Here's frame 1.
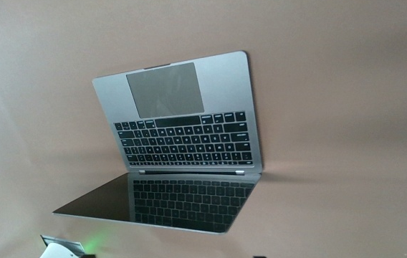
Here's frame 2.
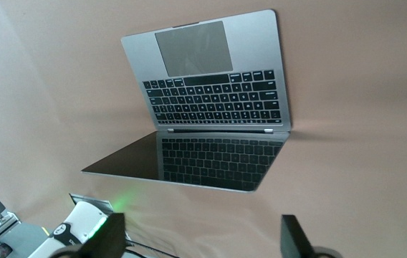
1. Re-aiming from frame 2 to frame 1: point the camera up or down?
Up.
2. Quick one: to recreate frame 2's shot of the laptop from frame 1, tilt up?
No.
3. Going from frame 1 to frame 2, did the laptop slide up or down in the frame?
Up.
